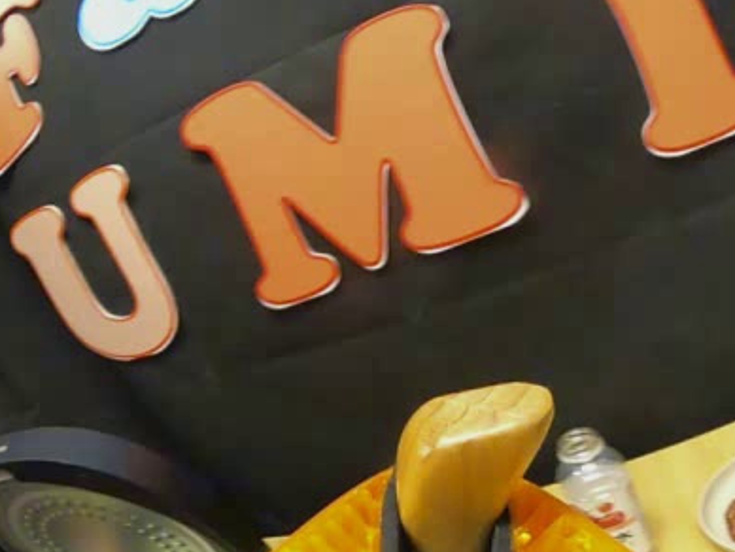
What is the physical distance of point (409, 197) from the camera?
71.3 centimetres

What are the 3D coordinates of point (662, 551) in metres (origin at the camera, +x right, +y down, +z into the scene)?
(0.285, 0.331, 0.508)

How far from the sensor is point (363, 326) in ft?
2.562

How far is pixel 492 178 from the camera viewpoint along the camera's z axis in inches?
26.92

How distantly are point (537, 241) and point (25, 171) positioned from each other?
79.8 cm

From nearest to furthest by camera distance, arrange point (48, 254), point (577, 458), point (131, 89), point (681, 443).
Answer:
1. point (577, 458)
2. point (681, 443)
3. point (131, 89)
4. point (48, 254)

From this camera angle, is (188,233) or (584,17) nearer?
(584,17)

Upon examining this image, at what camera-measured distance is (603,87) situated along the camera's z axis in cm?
62.4

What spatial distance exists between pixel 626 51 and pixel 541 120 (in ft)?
0.454

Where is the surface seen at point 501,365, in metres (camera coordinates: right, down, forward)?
(0.167, 0.132, 0.747)

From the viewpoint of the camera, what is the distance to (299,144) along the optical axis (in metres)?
0.726

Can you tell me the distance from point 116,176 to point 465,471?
0.823m

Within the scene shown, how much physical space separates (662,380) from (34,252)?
983 millimetres

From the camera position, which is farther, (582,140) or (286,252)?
(286,252)

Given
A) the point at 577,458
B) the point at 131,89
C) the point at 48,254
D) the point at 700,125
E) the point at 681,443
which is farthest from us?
the point at 48,254

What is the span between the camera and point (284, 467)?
0.914 m

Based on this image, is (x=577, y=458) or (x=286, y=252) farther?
(x=286, y=252)

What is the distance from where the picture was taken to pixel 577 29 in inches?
24.10

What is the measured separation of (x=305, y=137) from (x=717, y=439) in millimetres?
672

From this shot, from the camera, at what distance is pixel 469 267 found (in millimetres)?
723

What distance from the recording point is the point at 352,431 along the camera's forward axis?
840 mm

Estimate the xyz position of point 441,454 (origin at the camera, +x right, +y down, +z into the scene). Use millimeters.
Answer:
(13, 39, 111)

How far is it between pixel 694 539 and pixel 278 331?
0.590 m
